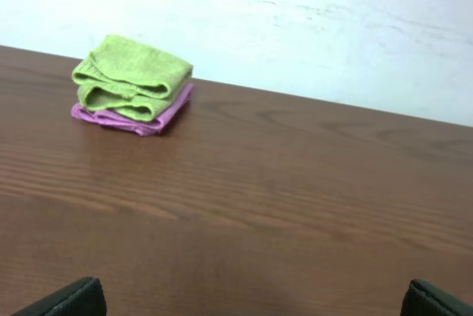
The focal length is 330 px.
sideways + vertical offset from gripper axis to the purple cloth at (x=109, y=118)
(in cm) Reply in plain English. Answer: Go 17.8 centimetres left and 3.7 centimetres down.
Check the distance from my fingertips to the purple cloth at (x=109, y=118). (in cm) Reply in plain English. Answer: I'd put it at 37.4 centimetres.
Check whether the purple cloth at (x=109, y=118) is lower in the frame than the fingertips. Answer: No.
